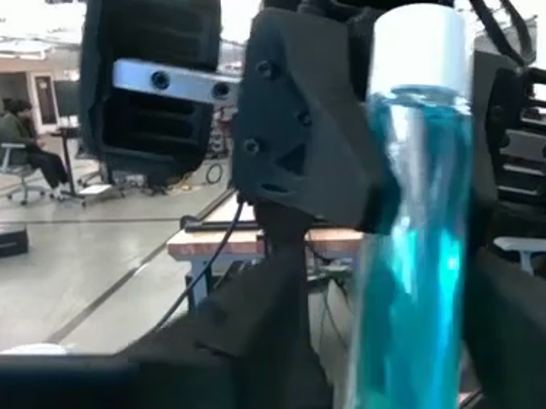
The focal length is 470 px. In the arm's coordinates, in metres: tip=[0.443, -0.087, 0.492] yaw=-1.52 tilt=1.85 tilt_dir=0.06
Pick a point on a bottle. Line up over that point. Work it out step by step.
Bottle: pixel (413, 225)
Where the gripper would land: (383, 268)
Offset right in the picture ~ 0.004 m
Offset up in the picture ~ -0.016 m (measured parallel to the ground, though from here the point appears above the landing spot)
Picture right, in the arm's axes = (cos(yaw), sin(yaw)) = (cos(-1.52), sin(-1.52)) = (0.051, -0.999)
Picture up, in the arm's axes = (-sin(yaw), cos(yaw)) = (0.999, 0.051)
Move = offset right * picture right + offset up * picture up = 0.004 * (0.051, -0.999) + (-0.016) * (0.999, 0.051) = (-0.016, -0.005) m
New position = tip + move = (0.443, -0.087) + (-0.016, -0.005) = (0.427, -0.092) m
Length of the move = sqrt((-0.016)**2 + (-0.005)**2) = 0.017 m
Already lined up (within 0.02 m)? 0.017 < 0.02, so yes
